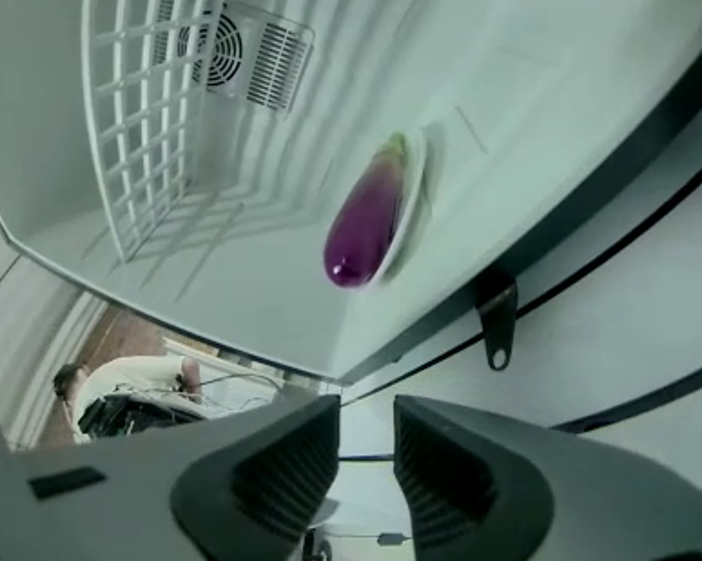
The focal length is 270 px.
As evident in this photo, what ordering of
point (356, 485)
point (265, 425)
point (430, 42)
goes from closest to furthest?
point (265, 425) < point (430, 42) < point (356, 485)

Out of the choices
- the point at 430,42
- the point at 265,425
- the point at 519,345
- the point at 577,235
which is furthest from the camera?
the point at 430,42

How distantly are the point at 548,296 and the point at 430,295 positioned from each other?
0.07 metres

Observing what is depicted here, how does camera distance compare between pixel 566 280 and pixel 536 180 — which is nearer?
pixel 536 180

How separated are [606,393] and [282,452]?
138 millimetres

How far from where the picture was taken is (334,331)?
30.5 centimetres

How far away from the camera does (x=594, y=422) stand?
0.09 metres

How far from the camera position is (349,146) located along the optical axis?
12.00 inches

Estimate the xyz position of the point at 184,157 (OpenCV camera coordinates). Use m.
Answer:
(-0.201, -0.144, 0.284)

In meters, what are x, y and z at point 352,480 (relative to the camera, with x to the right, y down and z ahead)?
(-0.001, 0.237, 0.287)

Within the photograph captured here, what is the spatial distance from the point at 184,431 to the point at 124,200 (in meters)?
0.25

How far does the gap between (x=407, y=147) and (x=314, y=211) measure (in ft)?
0.56

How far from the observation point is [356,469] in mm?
288

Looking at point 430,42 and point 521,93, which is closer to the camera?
point 521,93

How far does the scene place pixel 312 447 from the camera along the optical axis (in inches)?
3.58

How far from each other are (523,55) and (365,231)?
0.17 metres

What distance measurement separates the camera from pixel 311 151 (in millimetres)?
318

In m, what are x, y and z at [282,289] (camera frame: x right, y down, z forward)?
(-0.080, 0.011, 0.316)

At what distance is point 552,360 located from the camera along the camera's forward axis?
0.12 m

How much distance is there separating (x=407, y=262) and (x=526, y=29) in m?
0.21

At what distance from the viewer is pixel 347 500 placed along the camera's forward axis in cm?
28.2

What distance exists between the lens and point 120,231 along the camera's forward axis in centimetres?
22.4
